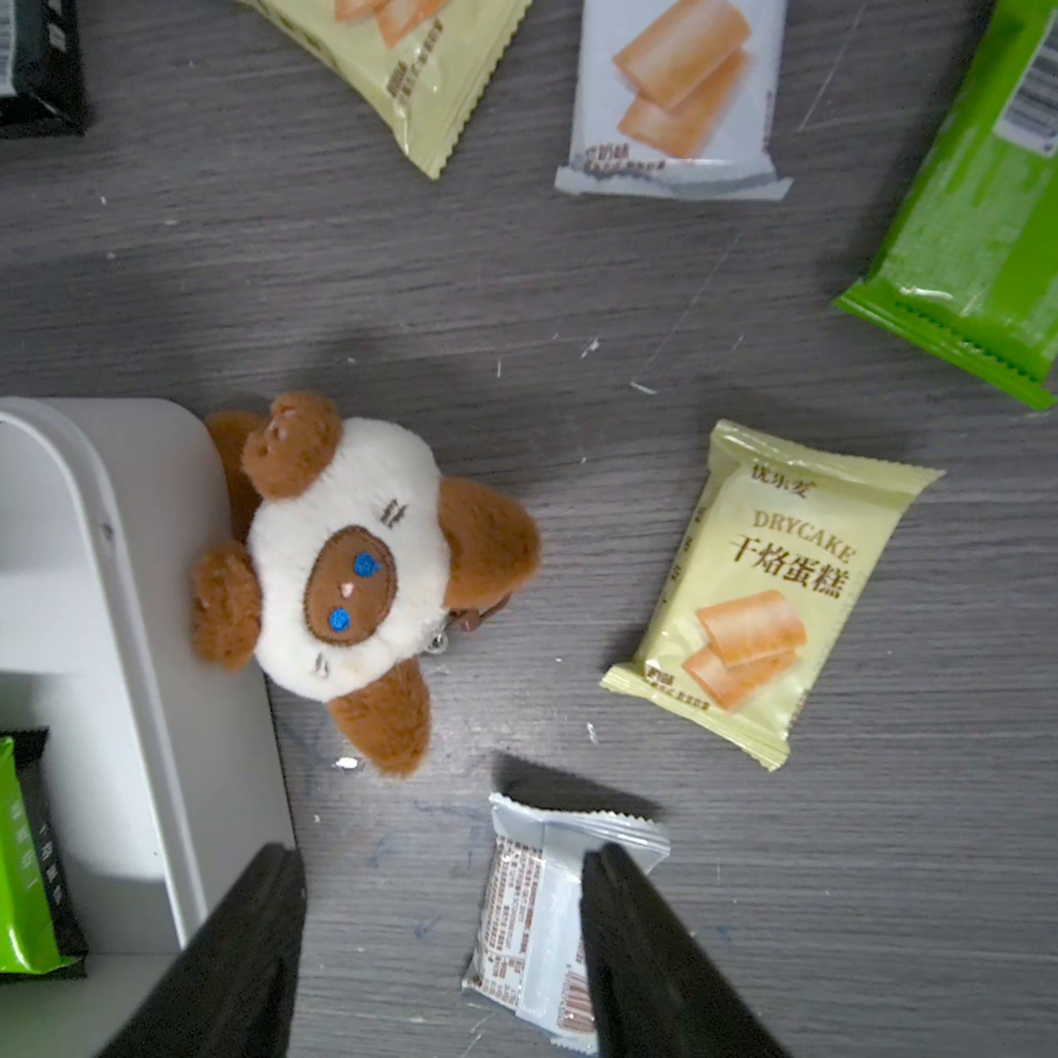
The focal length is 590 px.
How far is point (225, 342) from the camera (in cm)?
18.0
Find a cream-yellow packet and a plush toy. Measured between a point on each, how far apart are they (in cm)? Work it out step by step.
Cream-yellow packet: at (797, 512), depth ~ 15.4 cm
Plush toy: at (374, 548), depth ~ 14.6 cm
Offset in the image plane ~ 10.9 cm
Depth offset = 15.4 - 14.6 = 0.8 cm
Straight-line distance = sqrt(offset in the image plane**2 + depth offset**2) = sqrt(10.9**2 + 0.8**2) = 10.9 cm
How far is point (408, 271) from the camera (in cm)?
16.8
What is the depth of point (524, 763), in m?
0.192
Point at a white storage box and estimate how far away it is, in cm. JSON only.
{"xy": [45, 512], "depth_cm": 19.4}
